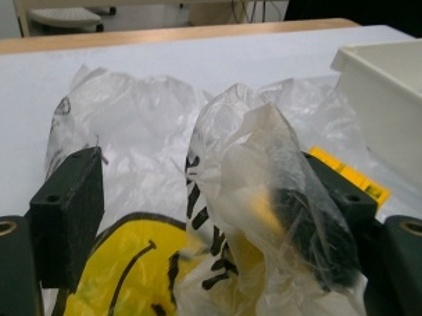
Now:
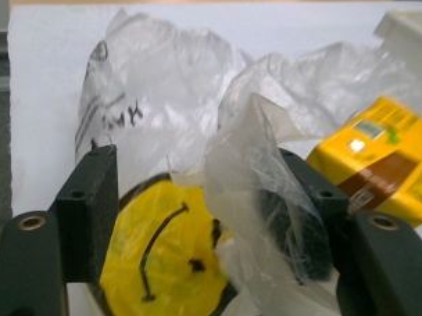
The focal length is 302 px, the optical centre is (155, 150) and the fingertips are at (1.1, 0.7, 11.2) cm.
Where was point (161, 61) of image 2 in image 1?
[122, 110]
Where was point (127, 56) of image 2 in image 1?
[88, 108]
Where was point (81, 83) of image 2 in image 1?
[47, 137]
